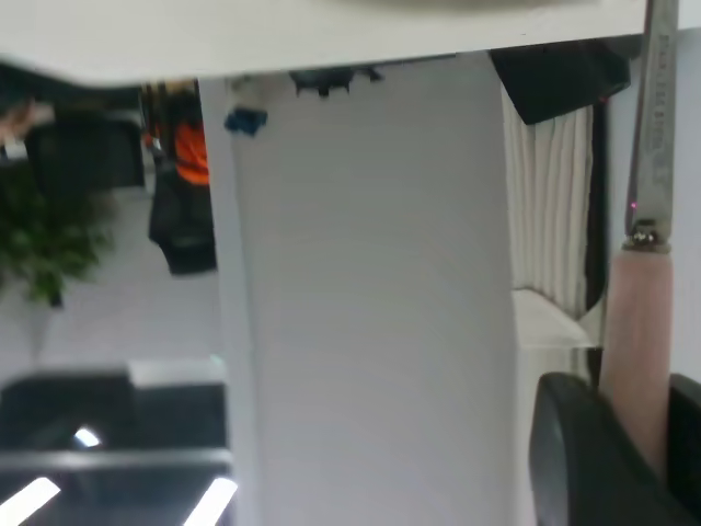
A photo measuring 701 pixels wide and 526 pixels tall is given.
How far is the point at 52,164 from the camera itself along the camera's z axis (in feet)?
9.456

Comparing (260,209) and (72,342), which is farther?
(72,342)

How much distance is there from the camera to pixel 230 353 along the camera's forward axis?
1610mm

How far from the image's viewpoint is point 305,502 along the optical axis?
166.1cm

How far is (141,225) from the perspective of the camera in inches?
229.64

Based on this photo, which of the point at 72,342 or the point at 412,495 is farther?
the point at 72,342

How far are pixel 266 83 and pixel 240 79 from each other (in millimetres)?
61

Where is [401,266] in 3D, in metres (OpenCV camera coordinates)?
(0.101, -0.009, 1.537)

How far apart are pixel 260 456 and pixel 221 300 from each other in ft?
1.305

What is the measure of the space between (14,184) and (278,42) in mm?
5864

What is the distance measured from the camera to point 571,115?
1223mm

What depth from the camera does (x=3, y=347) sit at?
19.860ft

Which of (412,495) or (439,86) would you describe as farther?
(412,495)

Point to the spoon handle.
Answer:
(635, 340)

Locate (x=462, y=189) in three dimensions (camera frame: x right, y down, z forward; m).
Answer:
(0.234, -0.183, 1.494)

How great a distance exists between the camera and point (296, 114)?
58.88 inches

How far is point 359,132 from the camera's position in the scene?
1.490m

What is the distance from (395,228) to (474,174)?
0.692 ft
